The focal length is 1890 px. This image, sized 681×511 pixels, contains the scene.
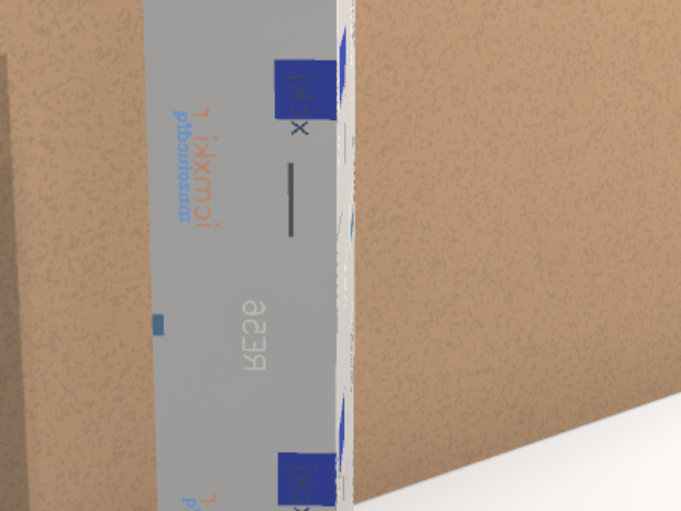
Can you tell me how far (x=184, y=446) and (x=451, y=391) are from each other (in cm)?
20.9

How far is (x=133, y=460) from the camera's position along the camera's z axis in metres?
0.530

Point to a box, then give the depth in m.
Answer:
(254, 270), 0.396 m

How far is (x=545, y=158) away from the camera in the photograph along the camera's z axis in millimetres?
608

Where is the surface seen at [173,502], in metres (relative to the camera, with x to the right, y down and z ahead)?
(-0.036, 0.054, 0.412)

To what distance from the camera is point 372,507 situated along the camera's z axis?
0.588 m

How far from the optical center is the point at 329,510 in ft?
1.348

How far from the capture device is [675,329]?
671 mm

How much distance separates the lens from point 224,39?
0.382 meters

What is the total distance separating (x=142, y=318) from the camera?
521 mm

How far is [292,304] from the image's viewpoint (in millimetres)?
398

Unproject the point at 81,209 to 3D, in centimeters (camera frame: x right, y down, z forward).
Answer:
(-6.8, -1.2, 50.0)
